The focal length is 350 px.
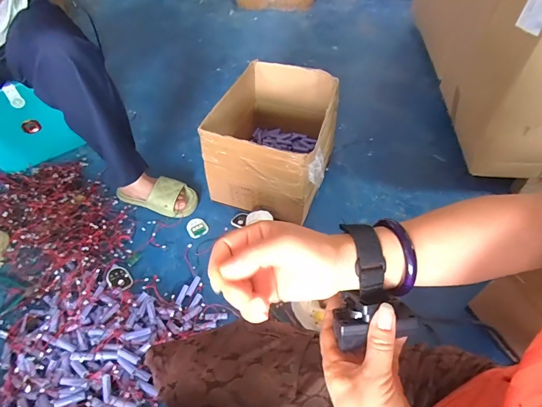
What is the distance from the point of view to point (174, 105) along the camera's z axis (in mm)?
1284

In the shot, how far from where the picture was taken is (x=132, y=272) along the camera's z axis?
2.790 ft

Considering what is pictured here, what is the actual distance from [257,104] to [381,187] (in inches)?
18.20

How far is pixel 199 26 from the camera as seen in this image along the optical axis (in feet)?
5.287

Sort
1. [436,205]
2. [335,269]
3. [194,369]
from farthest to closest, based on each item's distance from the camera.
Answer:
1. [436,205]
2. [194,369]
3. [335,269]

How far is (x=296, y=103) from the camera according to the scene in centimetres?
106.4

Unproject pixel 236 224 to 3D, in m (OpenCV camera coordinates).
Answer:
(-0.093, 0.056, 0.926)

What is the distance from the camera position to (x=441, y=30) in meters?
1.210

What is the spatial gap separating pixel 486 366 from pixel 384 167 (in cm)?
77.3

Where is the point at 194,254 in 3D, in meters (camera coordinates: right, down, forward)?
(-0.196, 0.129, 0.884)

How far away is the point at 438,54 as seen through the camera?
4.068 feet

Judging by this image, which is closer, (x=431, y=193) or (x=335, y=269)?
(x=335, y=269)

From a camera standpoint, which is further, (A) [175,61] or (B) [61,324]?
(A) [175,61]

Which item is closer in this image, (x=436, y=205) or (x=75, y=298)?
(x=75, y=298)

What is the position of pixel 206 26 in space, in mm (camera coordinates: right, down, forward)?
(-298, -822, 1613)

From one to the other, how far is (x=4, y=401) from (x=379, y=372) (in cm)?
76.3

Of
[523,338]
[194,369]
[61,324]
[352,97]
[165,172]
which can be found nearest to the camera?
[194,369]

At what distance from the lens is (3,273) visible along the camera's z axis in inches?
33.83

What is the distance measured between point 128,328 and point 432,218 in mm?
652

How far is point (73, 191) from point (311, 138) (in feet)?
2.412

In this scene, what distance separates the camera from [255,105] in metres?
1.104

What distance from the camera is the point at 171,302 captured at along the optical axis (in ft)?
2.579

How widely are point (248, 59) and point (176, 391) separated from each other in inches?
53.71
